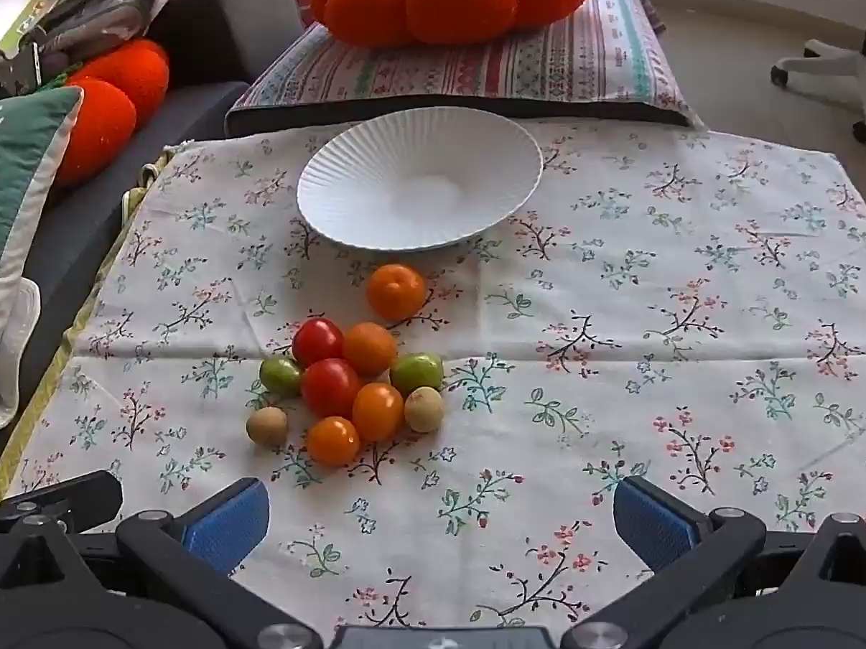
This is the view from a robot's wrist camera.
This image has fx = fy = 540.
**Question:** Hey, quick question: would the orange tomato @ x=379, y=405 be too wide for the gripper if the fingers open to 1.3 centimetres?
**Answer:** Yes

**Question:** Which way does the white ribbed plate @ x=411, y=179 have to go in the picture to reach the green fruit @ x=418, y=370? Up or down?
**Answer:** Down

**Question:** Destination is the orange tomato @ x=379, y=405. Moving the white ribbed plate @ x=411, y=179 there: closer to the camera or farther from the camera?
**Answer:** Closer

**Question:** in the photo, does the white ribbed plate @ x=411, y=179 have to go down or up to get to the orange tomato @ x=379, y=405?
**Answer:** Down

